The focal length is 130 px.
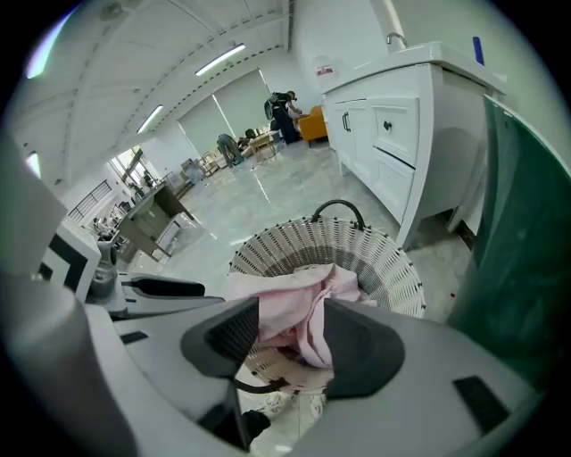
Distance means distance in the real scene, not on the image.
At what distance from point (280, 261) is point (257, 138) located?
3095 millimetres

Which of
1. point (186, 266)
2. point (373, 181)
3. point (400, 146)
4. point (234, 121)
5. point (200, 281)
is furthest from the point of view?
point (234, 121)

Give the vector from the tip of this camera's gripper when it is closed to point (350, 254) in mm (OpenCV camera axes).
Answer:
(194, 17, 275)

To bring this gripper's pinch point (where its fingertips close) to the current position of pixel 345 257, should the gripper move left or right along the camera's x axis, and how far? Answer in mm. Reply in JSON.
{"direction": "right", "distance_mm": 187}

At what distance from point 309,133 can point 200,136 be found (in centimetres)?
396.3

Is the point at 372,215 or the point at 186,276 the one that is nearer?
the point at 372,215

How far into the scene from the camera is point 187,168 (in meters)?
3.945

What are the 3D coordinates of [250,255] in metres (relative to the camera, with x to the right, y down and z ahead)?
(-0.115, 0.073, 0.394)

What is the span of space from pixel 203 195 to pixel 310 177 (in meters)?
2.548

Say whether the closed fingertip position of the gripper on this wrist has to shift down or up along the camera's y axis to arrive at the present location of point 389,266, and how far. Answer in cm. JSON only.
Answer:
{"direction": "down", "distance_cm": 3.2}

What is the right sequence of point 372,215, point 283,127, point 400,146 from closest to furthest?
point 400,146 < point 372,215 < point 283,127

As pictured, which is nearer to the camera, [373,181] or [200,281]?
[373,181]

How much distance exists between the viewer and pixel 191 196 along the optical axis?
10.563ft

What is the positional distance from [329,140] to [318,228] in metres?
2.069

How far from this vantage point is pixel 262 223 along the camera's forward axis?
1155mm

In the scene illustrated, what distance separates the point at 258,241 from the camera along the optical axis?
396mm

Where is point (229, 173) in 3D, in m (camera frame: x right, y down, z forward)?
(-1.481, -1.469, 3.089)

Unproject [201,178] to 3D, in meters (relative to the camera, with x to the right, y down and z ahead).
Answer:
(-3.270, -1.979, 4.343)

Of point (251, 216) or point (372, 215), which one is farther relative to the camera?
point (251, 216)

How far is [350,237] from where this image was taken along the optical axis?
0.348 meters

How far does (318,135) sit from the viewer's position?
2.043 metres

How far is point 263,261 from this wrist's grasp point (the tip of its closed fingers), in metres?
0.334

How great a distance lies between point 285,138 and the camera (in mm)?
3098

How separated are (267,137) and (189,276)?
2940 millimetres

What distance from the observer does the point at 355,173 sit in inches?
33.99

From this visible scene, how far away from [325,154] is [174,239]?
105.41 inches

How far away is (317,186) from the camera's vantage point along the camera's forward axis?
1249mm
